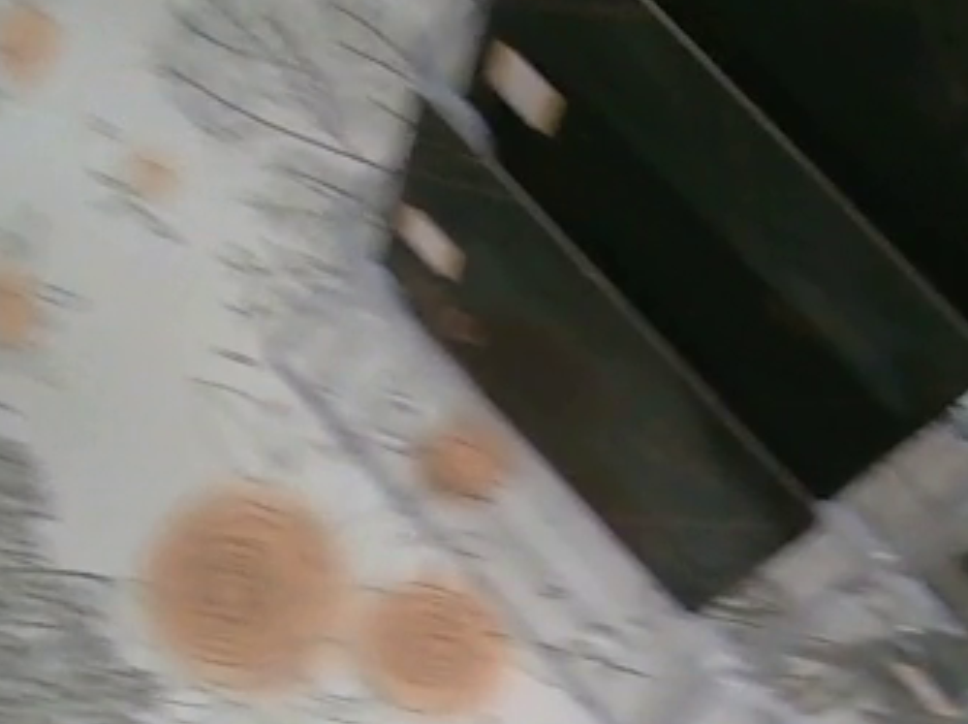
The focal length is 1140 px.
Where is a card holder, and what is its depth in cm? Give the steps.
Pixel: (515, 303)
Endpoints: (402, 183), (756, 565)
Size in pixels = sqrt((756 - 402)**2 + (565 - 183)**2) = 521 px
Actual size ~ 8.6 cm
Distance from the camera = focal length * actual size / size in pixels = 1140 * 8.6 / 521 = 18.8 cm
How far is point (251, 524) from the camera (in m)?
0.235
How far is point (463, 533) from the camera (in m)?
0.232
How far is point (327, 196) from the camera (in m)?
0.235
